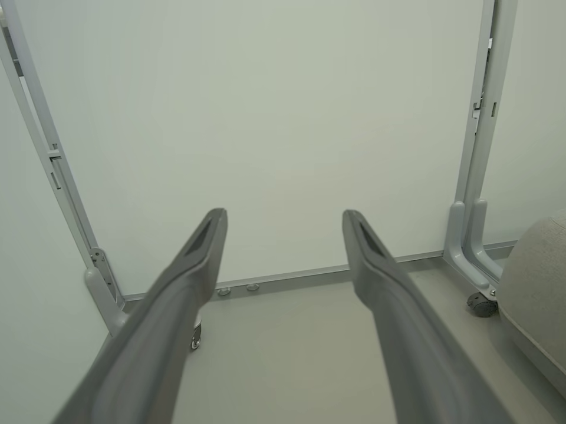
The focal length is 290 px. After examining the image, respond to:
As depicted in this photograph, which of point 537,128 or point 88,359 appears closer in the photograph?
point 88,359

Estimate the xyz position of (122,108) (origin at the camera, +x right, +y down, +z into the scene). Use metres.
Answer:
(-0.319, -0.208, 0.559)

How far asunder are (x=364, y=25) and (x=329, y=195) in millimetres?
368

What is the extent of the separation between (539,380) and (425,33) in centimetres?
72.8

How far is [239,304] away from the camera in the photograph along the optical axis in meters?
0.805

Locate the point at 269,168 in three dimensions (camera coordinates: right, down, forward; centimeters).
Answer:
(-3.1, -9.9, 66.0)

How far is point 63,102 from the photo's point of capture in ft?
1.757

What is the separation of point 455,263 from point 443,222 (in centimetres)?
11.1

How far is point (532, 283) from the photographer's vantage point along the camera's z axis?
1.667 feet

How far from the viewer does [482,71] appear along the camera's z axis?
638 mm

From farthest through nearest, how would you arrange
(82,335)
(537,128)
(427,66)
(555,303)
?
(537,128) > (427,66) > (82,335) > (555,303)

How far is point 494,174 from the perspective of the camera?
2.442ft

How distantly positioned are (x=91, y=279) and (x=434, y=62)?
33.45 inches

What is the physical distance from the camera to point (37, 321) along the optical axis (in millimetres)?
439

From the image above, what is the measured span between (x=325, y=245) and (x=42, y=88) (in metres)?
0.705

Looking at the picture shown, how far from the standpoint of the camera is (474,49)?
2.011 feet

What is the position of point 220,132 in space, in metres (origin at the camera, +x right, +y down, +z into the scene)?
(-0.132, -0.169, 0.610)

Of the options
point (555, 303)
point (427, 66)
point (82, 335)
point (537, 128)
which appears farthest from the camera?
point (537, 128)

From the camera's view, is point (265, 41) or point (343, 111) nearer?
point (265, 41)

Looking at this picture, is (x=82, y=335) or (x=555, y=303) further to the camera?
(x=82, y=335)

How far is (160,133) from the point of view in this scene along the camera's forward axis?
59.1cm

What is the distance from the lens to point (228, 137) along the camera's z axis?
61.7 cm

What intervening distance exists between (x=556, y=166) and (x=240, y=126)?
833mm
